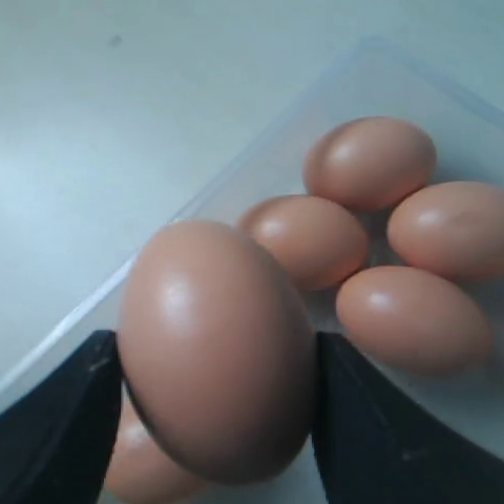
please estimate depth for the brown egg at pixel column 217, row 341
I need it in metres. Estimated at 0.096 m.
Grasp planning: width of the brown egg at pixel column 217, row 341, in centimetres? Around 4.0 cm across.
